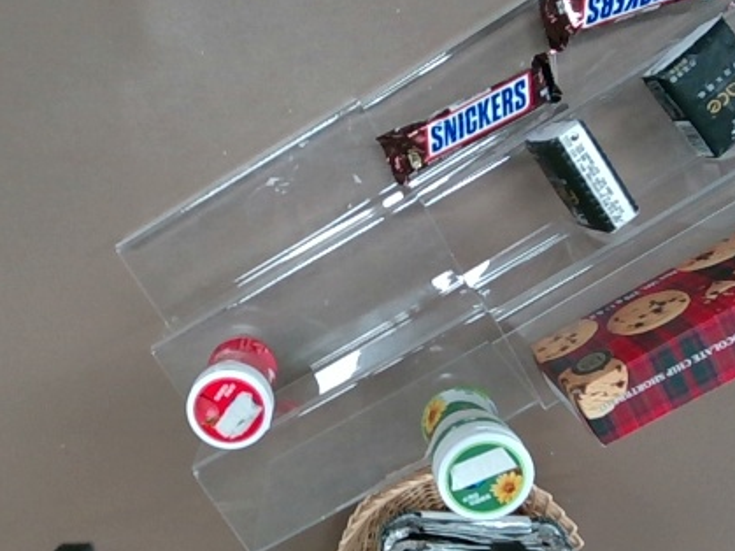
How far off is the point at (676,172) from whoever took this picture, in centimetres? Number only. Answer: 56.6
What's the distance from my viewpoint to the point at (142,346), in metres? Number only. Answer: 0.572
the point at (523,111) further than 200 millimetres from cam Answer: Yes
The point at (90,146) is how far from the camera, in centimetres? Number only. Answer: 53.9
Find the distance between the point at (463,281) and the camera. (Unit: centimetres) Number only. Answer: 57.5
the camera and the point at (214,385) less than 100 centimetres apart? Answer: Yes
